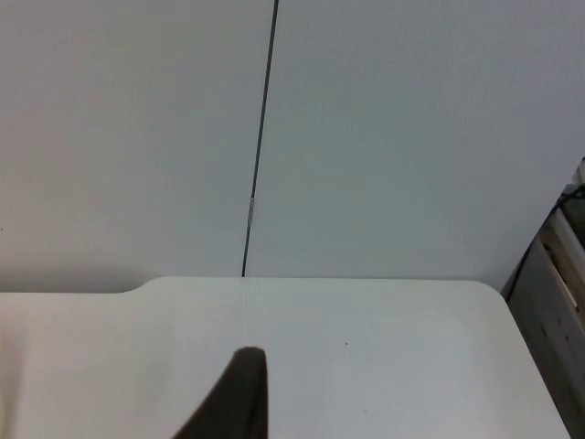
- How far back is the point at <186, 373> relative to the point at <54, 32>, as seen by the camera (centimetres)?
= 14.8
- What's the distance from my viewpoint to the point at <462, 400> (centimetres)?
= 68.8
- Camera-wise, the point at <250, 385> or the point at <358, 344>, which is closer?
= point at <250, 385>
- Quick sanity check: the point at <509, 155> more than 30 cm out from the camera? Yes or no?
= Yes
